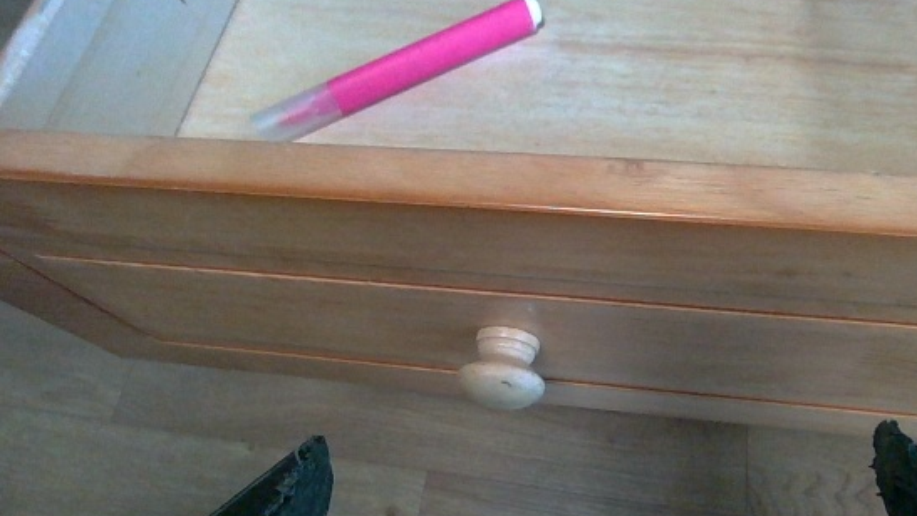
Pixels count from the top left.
Query: Could you work out the full three-part move from my fingertips to the marker at <404, 67>? Use meters. Leave out the unit. Use signs: + is left and up and forward.
Result: [+0.065, +0.015, +0.218]
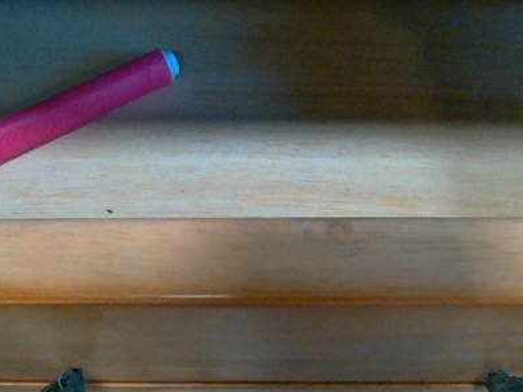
Query: Could you work out the full three-part move from my fingertips to the pulled-out honey-wood top drawer at <248, 263>? Use meters. Leave out the unit. Use signs: + is left and up and forward.
Result: [+0.008, +0.033, -0.012]
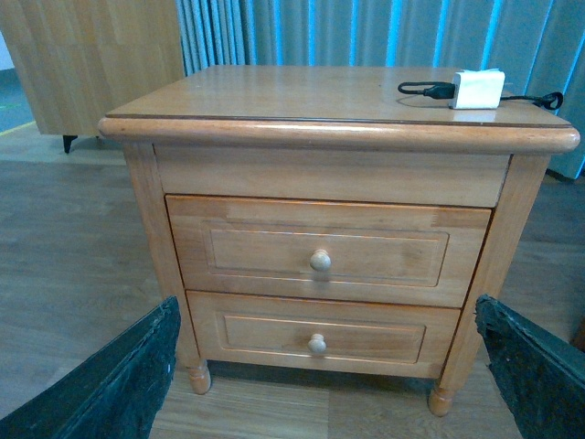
Query: Could you work out the full three-part move from my fingertips to the white charger at <477, 89>? Use meters. Leave out the unit. Use signs: + is left and up and forward.
Result: [-0.184, +0.002, +0.323]
